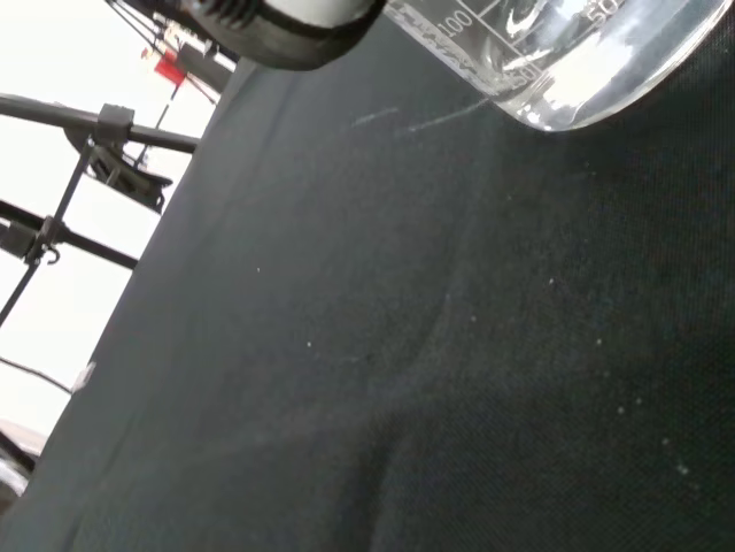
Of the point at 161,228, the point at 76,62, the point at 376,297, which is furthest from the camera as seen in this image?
the point at 76,62

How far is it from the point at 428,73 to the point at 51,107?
551mm

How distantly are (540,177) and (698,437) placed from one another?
7.6 centimetres

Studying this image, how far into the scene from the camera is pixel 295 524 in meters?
0.17

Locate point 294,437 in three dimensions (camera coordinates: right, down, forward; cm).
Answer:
(-2.1, 4.5, 19.5)

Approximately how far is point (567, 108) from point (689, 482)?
86 mm

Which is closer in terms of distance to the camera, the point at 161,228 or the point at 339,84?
the point at 339,84

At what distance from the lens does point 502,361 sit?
136 millimetres

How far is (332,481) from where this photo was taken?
167 mm

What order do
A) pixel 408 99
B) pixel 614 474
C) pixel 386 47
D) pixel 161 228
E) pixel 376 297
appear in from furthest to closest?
1. pixel 161 228
2. pixel 386 47
3. pixel 408 99
4. pixel 376 297
5. pixel 614 474

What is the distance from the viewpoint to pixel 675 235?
115mm

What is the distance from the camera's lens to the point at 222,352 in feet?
0.95

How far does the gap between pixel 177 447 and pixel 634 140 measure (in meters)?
0.21

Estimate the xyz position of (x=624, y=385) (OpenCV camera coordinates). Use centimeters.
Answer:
(3.9, 1.7, 10.9)

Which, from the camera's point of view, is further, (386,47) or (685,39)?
(386,47)

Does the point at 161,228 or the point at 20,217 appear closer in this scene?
the point at 161,228

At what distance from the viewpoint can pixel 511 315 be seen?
0.462ft

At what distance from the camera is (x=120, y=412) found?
38.8 cm

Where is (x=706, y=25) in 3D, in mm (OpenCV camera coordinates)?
(62, -46, 131)

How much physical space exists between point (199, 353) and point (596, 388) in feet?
0.76

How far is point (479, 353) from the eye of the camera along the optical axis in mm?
143

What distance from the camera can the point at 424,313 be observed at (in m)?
0.17

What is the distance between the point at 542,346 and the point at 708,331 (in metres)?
0.03
